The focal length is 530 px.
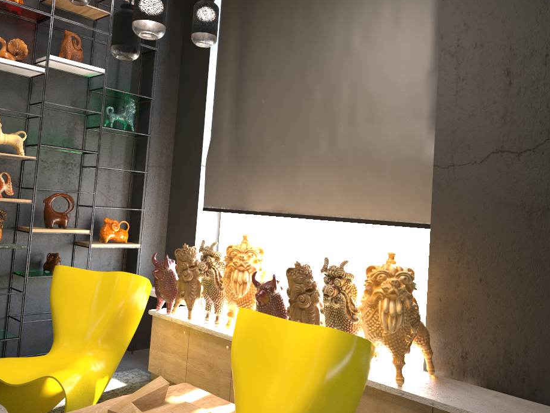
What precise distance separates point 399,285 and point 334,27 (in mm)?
2081

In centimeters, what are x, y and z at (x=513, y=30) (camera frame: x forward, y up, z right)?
(275, 92, 125)

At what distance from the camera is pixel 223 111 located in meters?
4.59

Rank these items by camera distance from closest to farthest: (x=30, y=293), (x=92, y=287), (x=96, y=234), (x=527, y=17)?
(x=527, y=17), (x=92, y=287), (x=30, y=293), (x=96, y=234)

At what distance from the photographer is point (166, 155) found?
4997mm

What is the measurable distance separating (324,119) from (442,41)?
42.2 inches

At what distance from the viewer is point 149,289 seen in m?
3.58

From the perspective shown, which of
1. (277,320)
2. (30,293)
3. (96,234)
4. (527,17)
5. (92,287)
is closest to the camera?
(277,320)

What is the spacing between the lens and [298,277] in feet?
10.1

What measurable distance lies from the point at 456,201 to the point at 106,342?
224cm

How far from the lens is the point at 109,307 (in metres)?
3.33

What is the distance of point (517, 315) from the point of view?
8.82 ft

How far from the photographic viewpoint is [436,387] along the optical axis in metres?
2.70

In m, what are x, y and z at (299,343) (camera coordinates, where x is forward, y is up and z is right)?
(2.28, -0.58, 0.10)

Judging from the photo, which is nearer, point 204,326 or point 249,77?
point 204,326

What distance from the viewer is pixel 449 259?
9.62 ft

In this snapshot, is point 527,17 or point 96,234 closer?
point 527,17

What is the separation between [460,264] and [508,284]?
0.87 feet

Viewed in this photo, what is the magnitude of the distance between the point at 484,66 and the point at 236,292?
76.8 inches

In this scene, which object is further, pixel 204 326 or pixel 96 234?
pixel 96 234

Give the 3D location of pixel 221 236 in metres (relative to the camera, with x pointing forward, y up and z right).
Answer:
(4.94, -0.27, -0.50)

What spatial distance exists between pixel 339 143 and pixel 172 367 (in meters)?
2.00

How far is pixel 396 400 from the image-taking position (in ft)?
8.78
